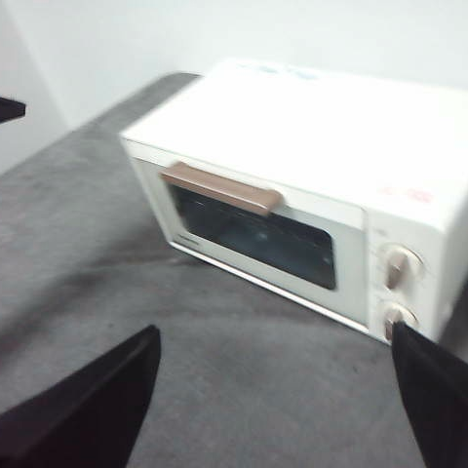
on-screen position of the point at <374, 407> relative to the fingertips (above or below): Below.
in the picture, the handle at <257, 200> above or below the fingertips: Above.
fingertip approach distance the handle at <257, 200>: 27.5 cm.
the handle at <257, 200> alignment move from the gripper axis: 1.6 cm to the left, then 4.4 cm down.
